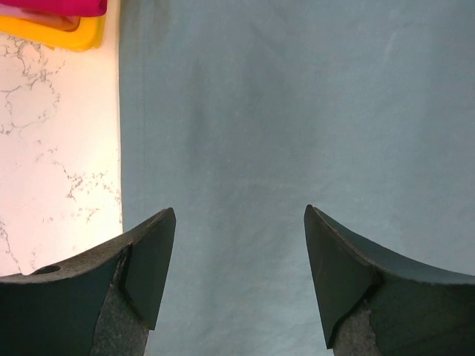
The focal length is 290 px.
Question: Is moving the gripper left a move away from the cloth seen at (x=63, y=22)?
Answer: no

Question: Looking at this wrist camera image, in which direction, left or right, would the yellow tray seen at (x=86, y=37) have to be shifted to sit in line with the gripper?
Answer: right

